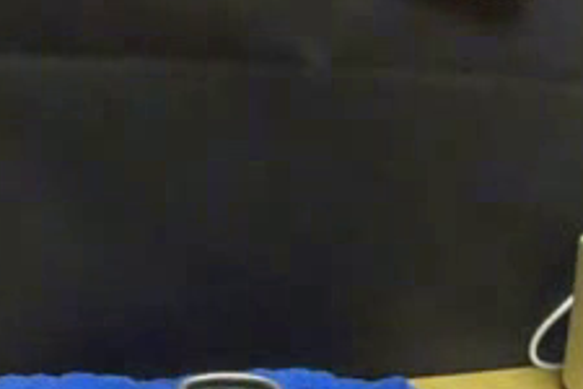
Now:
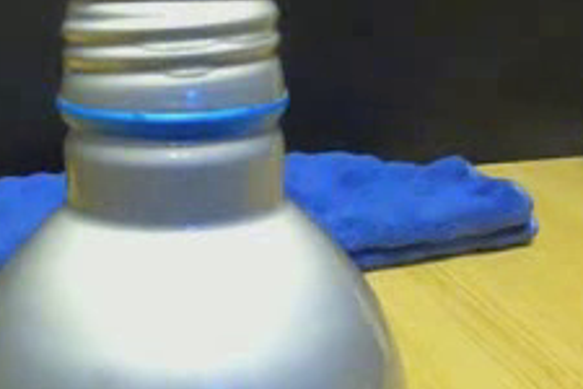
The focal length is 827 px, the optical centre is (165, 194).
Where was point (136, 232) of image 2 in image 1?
out of view
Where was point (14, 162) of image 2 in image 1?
[18, 363]
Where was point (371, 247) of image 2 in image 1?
out of view
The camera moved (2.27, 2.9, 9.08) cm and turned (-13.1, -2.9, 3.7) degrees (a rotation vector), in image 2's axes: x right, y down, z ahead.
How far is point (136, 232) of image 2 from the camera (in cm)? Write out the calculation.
Match in image 1: out of view, so can't triangulate
Estimated depth ≈ 9.2 cm
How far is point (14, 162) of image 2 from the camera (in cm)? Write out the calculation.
Match in image 1: (18, 363)
Lens distortion: too large to triangulate
Estimated depth ≈ 57.4 cm
